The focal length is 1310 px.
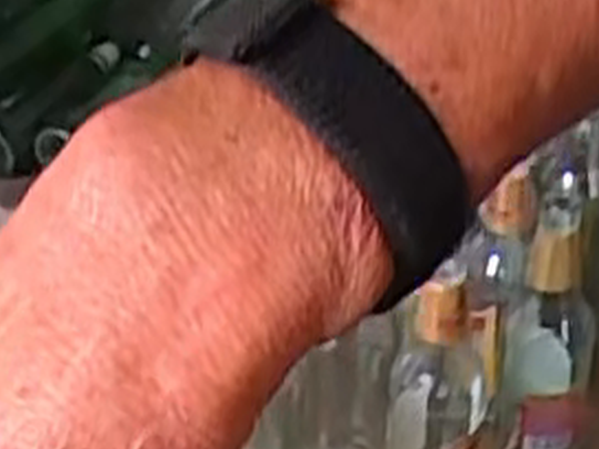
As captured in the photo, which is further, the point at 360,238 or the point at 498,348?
the point at 498,348

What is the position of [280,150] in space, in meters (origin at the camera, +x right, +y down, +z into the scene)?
(-0.004, -0.014, 0.248)

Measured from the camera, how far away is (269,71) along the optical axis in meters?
0.252

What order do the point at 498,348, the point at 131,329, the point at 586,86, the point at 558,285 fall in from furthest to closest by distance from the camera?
the point at 498,348 → the point at 558,285 → the point at 586,86 → the point at 131,329

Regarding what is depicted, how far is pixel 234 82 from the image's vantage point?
25.6 centimetres

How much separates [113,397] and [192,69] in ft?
0.224

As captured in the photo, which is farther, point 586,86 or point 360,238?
point 586,86

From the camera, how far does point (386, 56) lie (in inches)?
10.14

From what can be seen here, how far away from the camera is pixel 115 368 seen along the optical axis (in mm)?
242

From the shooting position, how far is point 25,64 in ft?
4.561

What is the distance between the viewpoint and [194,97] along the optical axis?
25.6cm

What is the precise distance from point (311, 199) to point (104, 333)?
0.046m

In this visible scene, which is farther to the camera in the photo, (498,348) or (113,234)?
(498,348)

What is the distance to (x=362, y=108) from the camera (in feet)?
0.826

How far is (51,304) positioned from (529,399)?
79.7 centimetres

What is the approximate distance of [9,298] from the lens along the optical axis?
0.251 meters

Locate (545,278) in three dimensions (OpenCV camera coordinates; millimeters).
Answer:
(177, 39, 951)

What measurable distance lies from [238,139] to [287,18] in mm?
25

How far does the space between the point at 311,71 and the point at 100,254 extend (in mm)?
53

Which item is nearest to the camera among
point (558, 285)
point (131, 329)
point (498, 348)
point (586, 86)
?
point (131, 329)

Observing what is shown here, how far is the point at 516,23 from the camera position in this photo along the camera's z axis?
261mm

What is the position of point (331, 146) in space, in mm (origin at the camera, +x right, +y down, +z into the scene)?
(6, -15, 250)

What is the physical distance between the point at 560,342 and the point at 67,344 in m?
0.786
